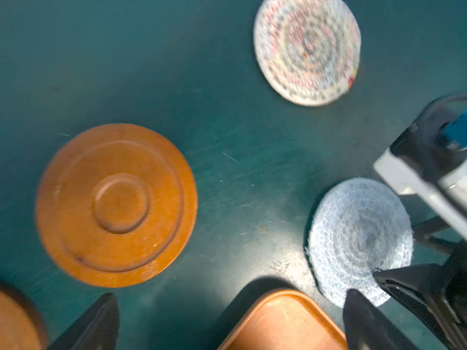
Q1. Tell me how wide the wooden coaster at pixel (116, 202) is. (Unit: centimeters)
A1. Approximately 11.0 centimeters

Q2. what depth is the wooden coaster at pixel (116, 202) at
(Unit: centimeters)
A2. Approximately 18.9 centimeters

